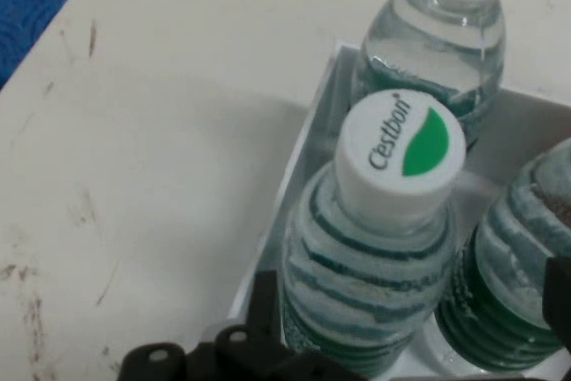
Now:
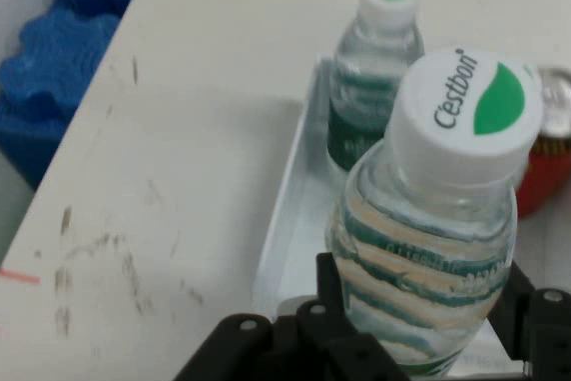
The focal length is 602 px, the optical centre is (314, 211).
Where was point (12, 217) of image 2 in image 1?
out of view
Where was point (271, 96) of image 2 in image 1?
[268, 93]
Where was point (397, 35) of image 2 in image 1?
[475, 16]
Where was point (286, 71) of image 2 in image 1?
[294, 62]
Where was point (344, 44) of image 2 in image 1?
[380, 26]
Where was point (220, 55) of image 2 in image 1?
[208, 32]
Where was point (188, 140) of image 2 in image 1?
[147, 141]
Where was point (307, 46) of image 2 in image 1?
[325, 32]
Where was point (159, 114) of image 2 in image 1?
[114, 101]
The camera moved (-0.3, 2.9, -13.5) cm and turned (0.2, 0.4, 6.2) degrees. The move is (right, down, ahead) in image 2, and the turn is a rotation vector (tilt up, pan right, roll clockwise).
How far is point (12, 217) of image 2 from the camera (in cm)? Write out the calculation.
Same point in image 1: out of view, so can't triangulate
Depth ≈ 68.6 cm
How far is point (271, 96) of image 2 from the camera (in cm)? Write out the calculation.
Same point in image 1: (268, 93)
Lens distortion: small
With the camera's turn undone = (268, 93) rotated by (-0.2, -0.4, -6.2) degrees = (251, 101)
Disparity in x = 251 - 271 = -20 px
Pixels from centre = 251 - 314 = -63 px
Depth = (focal length · move right - pixels from centre · move ahead) / disparity = (602 · (-0.3) - (-63) · (-13.5)) / (-20) = (-180.6 - 850.5) / (-20) = -1031.1 / (-20) = 51.6 cm
